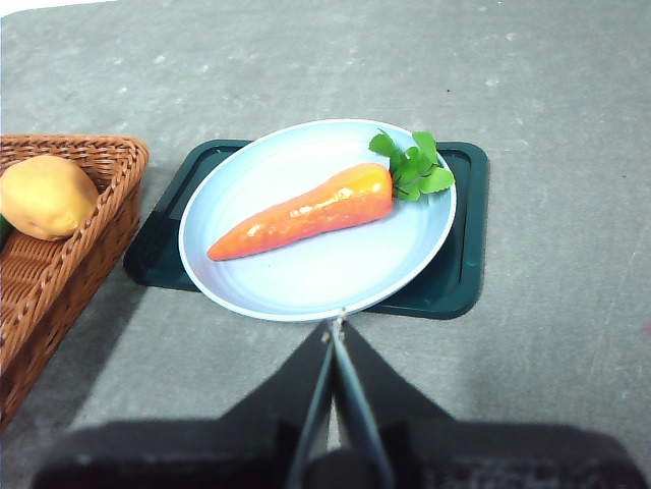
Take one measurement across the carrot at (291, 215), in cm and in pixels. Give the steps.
Real span: about 12.6 cm
Edges: (219, 238), (391, 184)
Span in the image = sqrt((391 - 219)^2 + (238 - 184)^2) = 180 px
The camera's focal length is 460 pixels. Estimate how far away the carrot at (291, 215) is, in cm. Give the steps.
Depth = focal length * real span / span in the image = 460 * 12.6 / 180 = 32.2 cm
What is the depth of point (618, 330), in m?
0.261
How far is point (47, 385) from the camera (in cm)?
30.6
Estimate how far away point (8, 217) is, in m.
0.336
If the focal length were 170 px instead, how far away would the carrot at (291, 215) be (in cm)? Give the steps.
Depth = focal length * real span / span in the image = 170 * 12.6 / 180 = 11.9 cm
